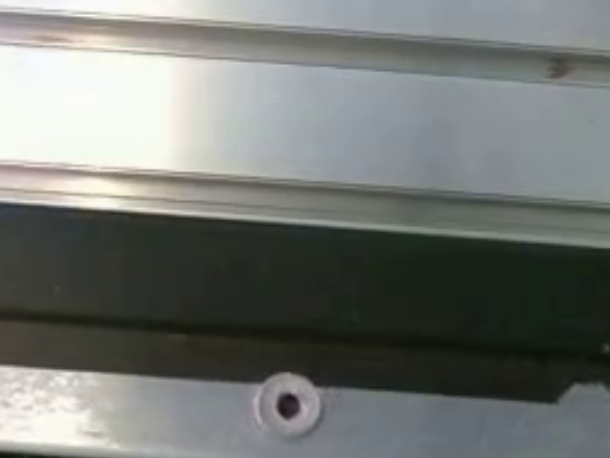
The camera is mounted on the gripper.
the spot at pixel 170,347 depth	0.07 m
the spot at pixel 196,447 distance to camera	0.07 m
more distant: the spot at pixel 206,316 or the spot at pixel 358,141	the spot at pixel 358,141
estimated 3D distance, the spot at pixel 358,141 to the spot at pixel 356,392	0.19 m
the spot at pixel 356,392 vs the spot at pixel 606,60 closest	the spot at pixel 356,392
